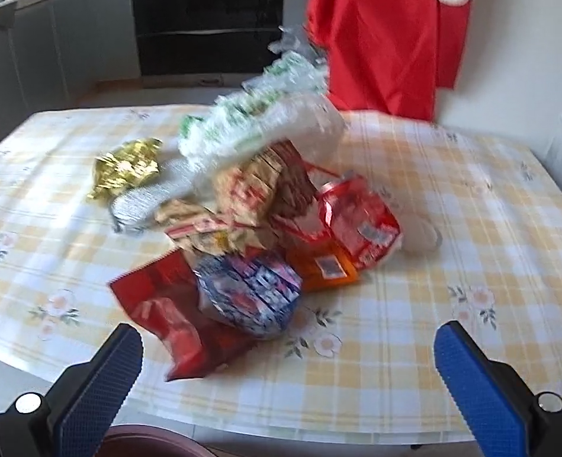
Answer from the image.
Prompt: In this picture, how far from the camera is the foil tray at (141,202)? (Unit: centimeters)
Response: 45.5

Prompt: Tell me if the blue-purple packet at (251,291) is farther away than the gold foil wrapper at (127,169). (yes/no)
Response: no

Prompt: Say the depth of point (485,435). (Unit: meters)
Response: 0.071

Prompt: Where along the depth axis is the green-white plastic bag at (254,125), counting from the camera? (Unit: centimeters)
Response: 36.4

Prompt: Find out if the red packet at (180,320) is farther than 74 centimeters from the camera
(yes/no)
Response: no

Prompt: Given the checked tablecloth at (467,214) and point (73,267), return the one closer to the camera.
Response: point (73,267)

